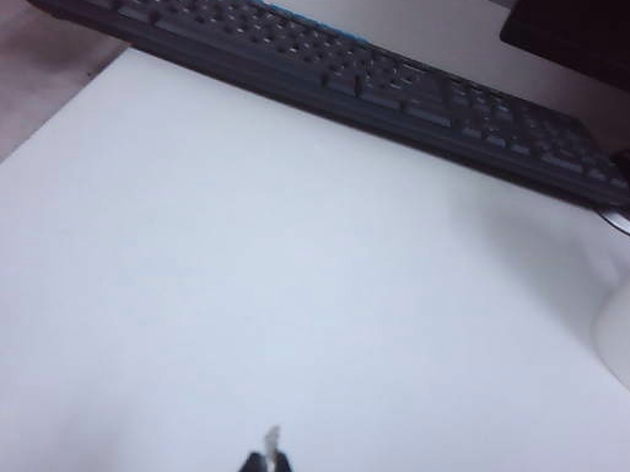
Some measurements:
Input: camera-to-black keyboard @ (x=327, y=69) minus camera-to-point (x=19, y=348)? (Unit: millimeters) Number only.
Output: 214
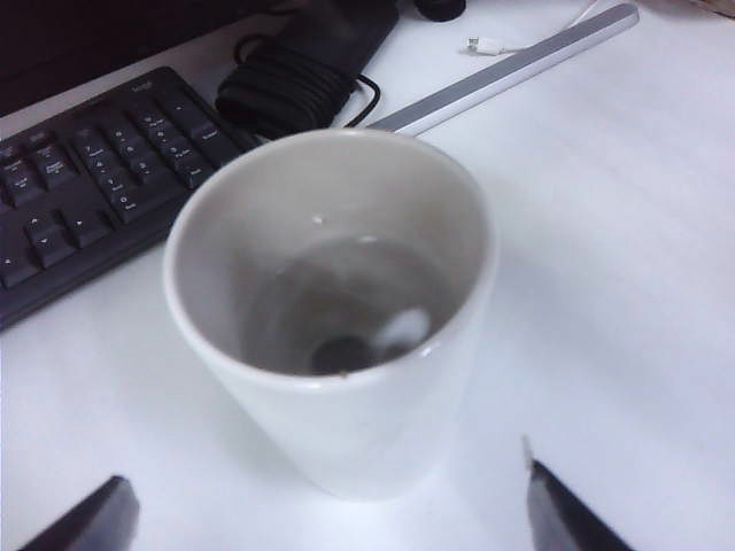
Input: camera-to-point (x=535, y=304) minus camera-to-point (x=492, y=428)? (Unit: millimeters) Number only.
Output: 35
